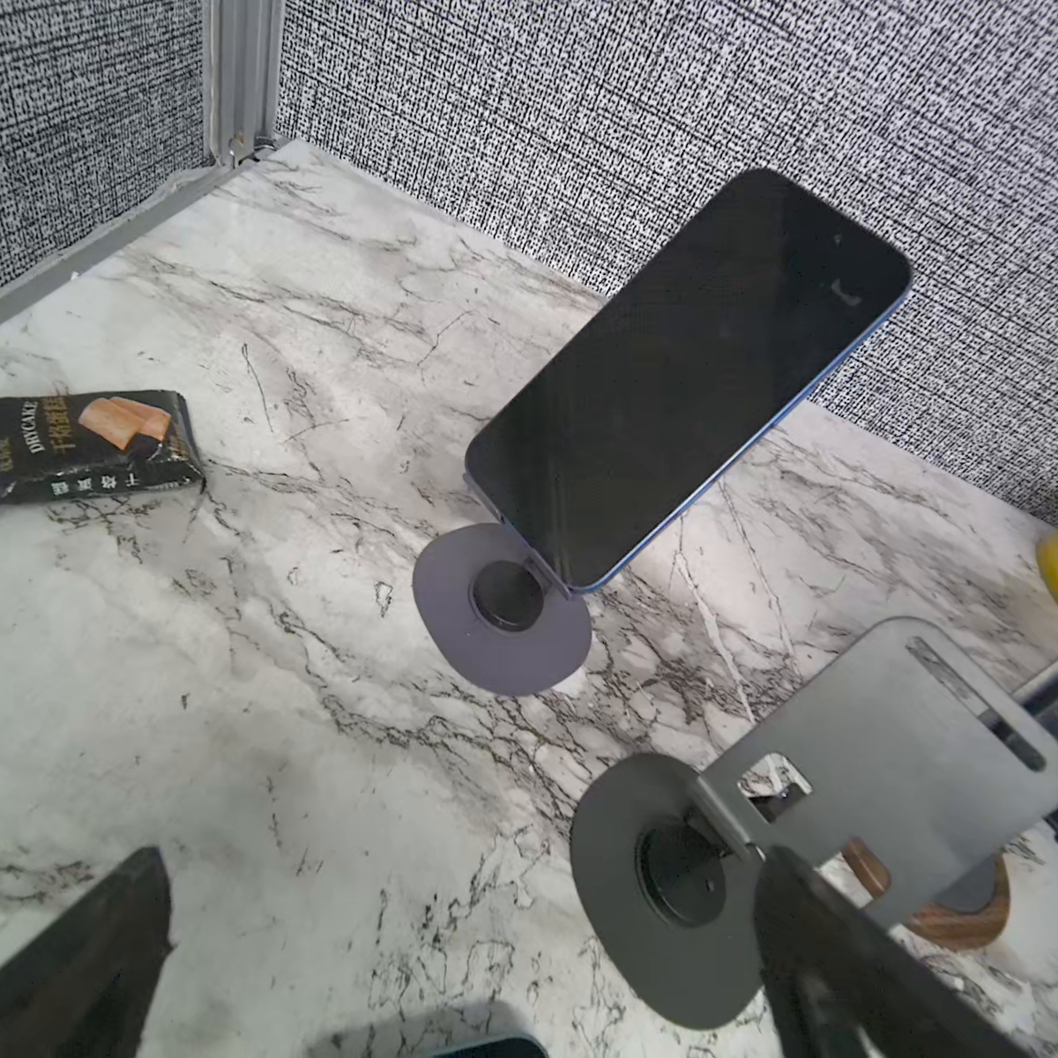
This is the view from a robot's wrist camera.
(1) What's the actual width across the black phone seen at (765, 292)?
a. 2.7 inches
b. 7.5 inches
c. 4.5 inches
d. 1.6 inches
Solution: a
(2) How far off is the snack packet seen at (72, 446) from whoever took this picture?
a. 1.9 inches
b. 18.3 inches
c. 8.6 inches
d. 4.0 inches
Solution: c
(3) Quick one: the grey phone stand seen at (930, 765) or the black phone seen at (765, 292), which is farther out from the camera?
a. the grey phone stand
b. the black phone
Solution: b
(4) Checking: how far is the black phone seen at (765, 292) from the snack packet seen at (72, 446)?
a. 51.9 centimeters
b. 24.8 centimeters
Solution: b
